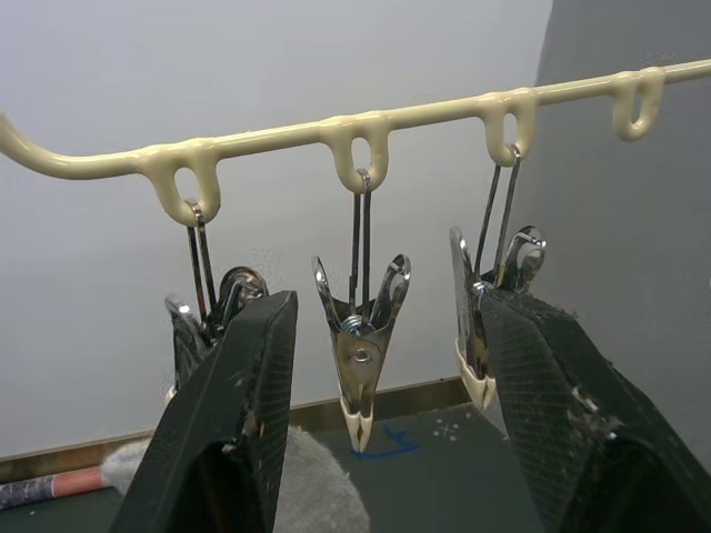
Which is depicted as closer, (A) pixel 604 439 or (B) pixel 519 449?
(A) pixel 604 439

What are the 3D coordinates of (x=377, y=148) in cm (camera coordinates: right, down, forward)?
(0.8, -3.9, 14.8)

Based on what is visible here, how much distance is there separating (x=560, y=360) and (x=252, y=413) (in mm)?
48

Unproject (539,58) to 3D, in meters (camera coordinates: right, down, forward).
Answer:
(0.354, -0.388, 0.823)

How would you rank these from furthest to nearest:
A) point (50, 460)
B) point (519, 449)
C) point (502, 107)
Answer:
point (50, 460) > point (502, 107) > point (519, 449)

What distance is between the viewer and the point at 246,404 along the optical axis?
0.206ft

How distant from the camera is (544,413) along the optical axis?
0.236 ft

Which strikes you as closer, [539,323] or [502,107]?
[539,323]

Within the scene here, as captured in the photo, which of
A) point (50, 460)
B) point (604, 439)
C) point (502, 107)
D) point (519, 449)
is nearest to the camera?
point (604, 439)

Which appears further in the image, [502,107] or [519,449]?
[502,107]

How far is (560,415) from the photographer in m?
0.07

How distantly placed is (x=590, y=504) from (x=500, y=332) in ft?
0.12

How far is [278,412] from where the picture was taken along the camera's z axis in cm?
7.7

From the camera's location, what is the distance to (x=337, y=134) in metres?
0.14

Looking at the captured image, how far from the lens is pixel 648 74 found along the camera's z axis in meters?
0.16

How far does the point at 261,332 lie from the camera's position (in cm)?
7.6

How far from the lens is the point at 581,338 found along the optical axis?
0.241 feet

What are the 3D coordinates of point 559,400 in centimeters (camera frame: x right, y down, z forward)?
(3.2, 2.1, 6.7)

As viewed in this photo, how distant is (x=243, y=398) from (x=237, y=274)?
0.06 metres

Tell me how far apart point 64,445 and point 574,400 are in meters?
1.11

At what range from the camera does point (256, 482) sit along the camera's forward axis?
63mm

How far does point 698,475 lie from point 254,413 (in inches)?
2.41

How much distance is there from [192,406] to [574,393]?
5.6 cm
